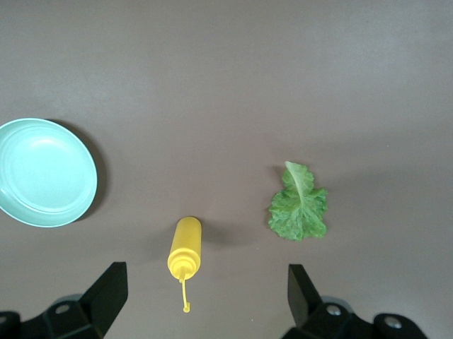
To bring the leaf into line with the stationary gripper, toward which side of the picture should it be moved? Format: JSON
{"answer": "left"}
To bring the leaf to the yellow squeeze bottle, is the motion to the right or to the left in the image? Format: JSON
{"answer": "left"}
